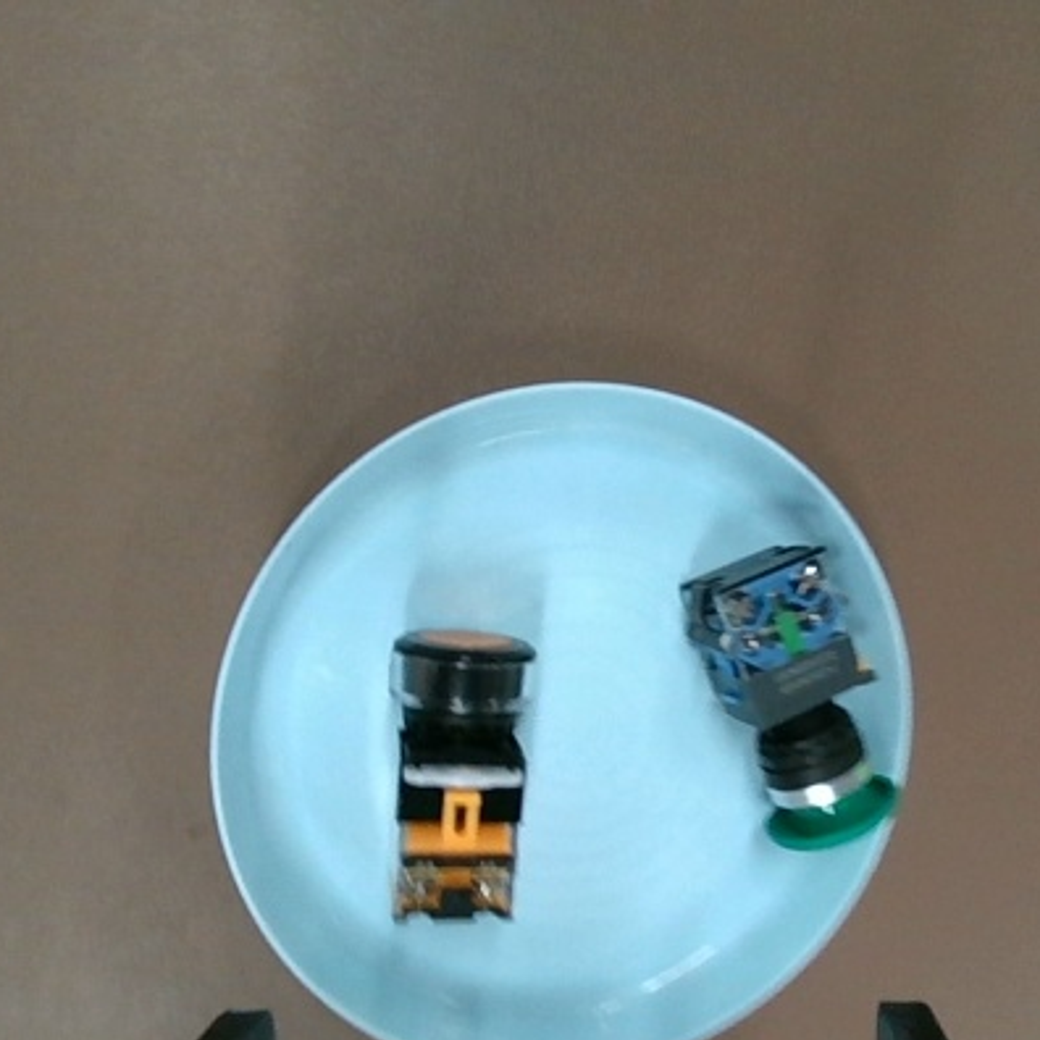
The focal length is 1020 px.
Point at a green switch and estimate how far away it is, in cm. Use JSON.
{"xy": [797, 697], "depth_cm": 26.5}
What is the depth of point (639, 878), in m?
0.29
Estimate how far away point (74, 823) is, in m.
0.25
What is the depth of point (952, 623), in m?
0.31
